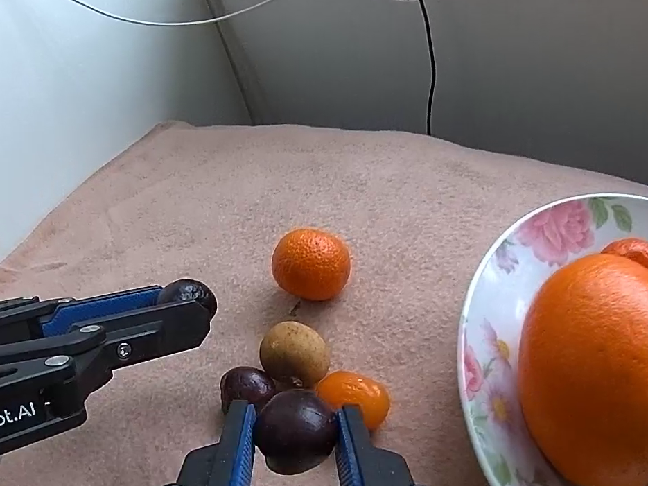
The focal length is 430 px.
- Ignore everything else; how wide is the small orange fruit at pixel (312,265)? Roughly is fine. Don't use digits.
- Four centimetres
